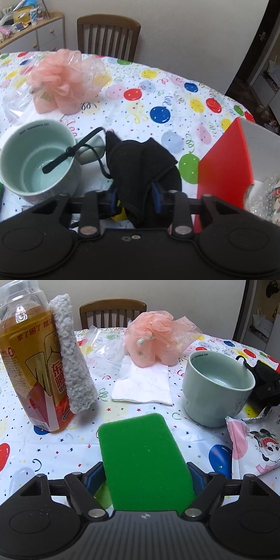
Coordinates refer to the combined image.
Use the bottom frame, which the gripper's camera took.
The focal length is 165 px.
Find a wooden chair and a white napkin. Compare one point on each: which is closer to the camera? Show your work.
Wooden chair: pixel (113, 305), depth ≈ 80.7 cm
White napkin: pixel (145, 384), depth ≈ 24.5 cm
Depths: 24.5 < 80.7
Closer to the camera: white napkin
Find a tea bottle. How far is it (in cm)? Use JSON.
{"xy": [30, 367], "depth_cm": 11.7}
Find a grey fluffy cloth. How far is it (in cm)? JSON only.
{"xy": [72, 362], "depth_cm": 14.1}
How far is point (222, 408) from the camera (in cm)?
16.0
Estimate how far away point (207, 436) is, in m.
0.19
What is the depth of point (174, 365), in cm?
29.1
